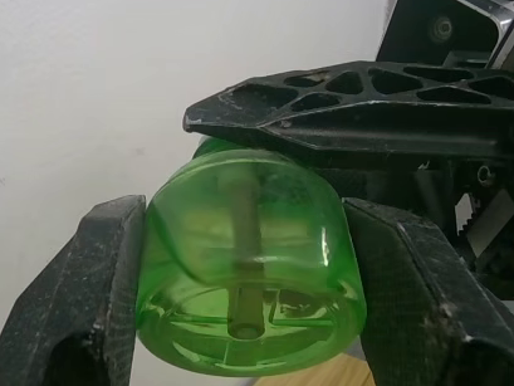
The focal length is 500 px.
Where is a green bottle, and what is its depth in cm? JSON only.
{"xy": [251, 288], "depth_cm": 8.7}
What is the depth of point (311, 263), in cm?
8.5
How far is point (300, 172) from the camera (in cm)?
10.0
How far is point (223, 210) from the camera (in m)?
0.095
